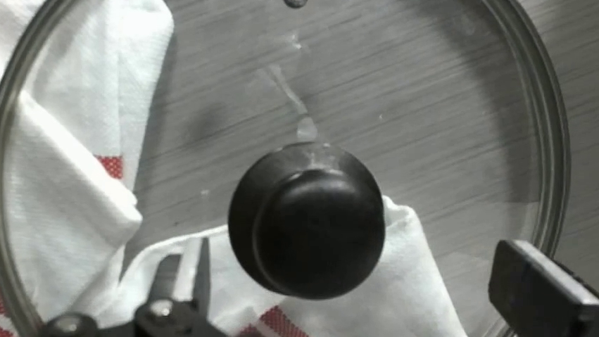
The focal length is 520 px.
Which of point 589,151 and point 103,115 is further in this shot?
point 589,151

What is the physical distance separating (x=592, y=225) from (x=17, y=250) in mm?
275

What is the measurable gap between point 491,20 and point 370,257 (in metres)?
0.134

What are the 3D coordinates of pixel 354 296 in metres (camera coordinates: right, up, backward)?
(0.025, -0.059, -0.238)

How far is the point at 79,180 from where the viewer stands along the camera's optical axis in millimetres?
198

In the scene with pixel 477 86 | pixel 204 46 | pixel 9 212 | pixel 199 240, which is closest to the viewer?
pixel 199 240

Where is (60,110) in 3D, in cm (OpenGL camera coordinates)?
(-9.5, 2.3, -19.9)

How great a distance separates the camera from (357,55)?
238 mm

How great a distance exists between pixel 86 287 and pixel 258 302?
0.076 meters

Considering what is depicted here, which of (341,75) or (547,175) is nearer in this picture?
(341,75)

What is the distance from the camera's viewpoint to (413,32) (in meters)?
0.240

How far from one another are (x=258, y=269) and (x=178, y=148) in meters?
0.087

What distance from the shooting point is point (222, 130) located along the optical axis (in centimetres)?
23.6

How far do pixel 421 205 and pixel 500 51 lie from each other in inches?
3.09

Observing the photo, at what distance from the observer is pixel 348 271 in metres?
0.168

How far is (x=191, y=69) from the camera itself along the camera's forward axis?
0.747 feet

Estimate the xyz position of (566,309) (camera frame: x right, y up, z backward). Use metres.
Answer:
(0.065, -0.035, -0.131)

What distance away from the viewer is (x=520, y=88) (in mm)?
253

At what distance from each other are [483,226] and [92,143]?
0.625 ft

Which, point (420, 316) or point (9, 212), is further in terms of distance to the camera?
point (420, 316)

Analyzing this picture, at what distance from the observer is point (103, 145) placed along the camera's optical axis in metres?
0.207

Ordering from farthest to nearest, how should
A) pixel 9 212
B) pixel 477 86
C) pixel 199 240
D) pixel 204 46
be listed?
1. pixel 477 86
2. pixel 204 46
3. pixel 9 212
4. pixel 199 240

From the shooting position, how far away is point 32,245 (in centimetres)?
20.5
